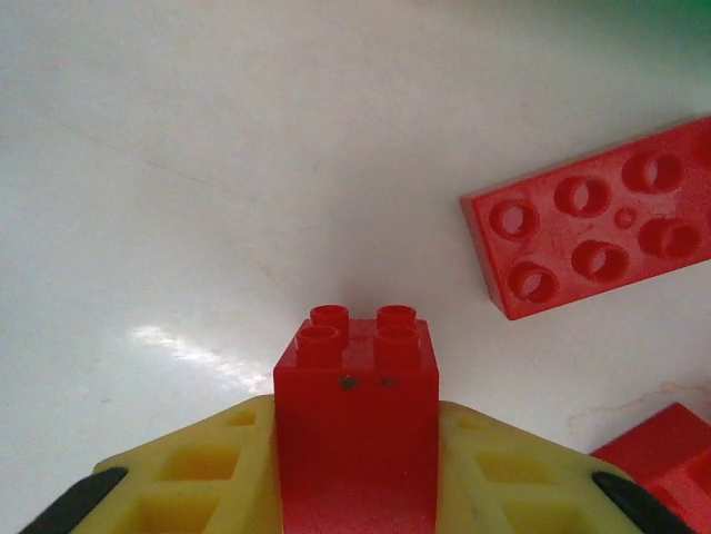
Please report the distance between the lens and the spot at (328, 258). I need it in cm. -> 12.5 cm
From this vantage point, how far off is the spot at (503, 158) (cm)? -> 11.6 cm
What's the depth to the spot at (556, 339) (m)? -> 0.124 m
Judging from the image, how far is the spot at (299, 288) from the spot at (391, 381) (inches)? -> 2.1 in
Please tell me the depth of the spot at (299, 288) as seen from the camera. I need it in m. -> 0.127 m
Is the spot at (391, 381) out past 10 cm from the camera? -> no
